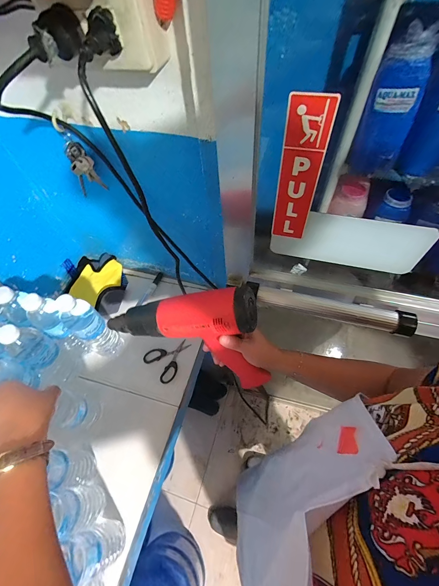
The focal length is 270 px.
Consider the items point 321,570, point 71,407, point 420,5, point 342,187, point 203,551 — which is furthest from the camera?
point 342,187

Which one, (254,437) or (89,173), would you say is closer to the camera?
(89,173)

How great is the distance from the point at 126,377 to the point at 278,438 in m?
0.992

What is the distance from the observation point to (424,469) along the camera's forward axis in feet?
0.655

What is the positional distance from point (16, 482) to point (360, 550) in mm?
292

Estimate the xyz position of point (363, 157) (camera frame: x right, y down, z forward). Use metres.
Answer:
(0.660, -0.615, 1.212)

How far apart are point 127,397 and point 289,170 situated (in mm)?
537

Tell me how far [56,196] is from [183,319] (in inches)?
17.20

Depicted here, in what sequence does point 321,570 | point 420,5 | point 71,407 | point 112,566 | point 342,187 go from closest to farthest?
1. point 321,570
2. point 112,566
3. point 71,407
4. point 420,5
5. point 342,187

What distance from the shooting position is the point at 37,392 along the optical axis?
0.340 meters

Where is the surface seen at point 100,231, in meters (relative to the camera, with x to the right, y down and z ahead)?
(-0.294, -0.152, 0.666)

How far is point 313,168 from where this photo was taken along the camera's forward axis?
33.3 centimetres

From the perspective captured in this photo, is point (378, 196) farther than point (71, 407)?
Yes

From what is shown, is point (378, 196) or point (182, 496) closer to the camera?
point (182, 496)

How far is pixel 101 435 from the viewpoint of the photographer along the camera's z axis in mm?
539

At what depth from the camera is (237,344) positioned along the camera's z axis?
1.386ft

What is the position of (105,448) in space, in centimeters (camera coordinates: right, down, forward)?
(-22.7, 30.9, 52.6)

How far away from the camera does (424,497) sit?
18.5cm

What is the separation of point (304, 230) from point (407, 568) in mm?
372

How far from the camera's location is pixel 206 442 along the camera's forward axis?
126.2 cm

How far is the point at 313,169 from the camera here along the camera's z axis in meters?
0.335

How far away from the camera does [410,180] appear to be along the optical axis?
1197 mm

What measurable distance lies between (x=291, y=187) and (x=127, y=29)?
0.243 m
